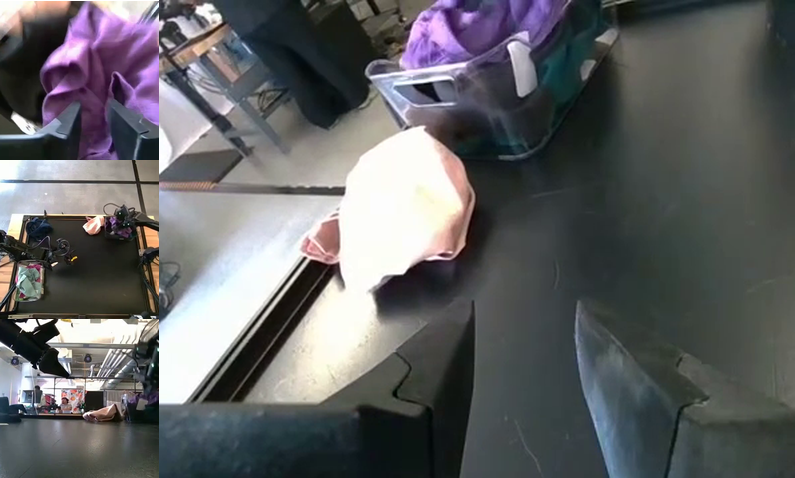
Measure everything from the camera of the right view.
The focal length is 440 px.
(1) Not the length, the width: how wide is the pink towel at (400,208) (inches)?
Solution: 5.6
